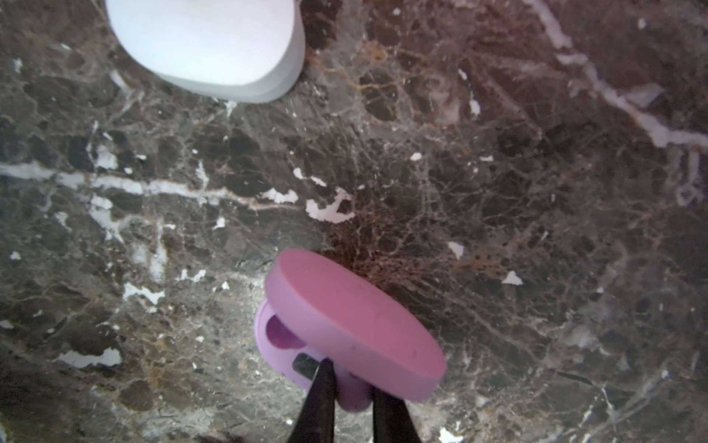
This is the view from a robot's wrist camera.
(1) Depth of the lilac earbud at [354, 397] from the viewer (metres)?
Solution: 0.084 m.
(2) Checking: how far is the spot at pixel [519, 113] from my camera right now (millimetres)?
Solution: 100 mm.
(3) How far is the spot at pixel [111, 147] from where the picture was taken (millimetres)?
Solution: 107 mm.
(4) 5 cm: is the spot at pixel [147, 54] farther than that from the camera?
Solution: Yes.
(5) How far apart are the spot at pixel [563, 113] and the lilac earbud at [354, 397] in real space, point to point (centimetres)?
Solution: 12.9 cm.
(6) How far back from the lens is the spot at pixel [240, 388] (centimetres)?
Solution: 12.1 cm.
